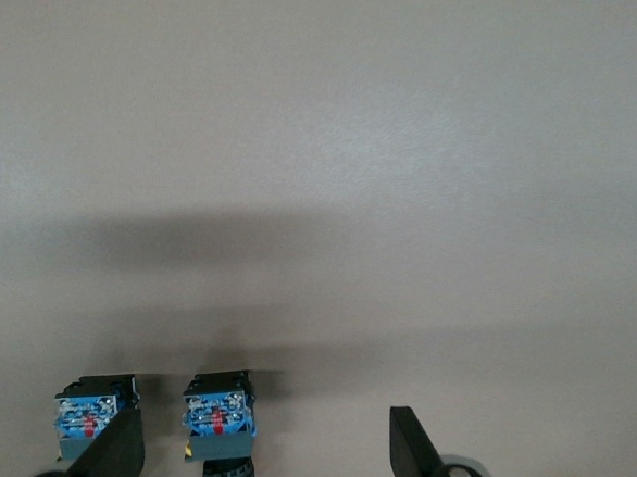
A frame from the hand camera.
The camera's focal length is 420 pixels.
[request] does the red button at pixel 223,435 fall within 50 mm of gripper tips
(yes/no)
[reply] no
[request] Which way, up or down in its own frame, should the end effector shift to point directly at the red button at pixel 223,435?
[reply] down
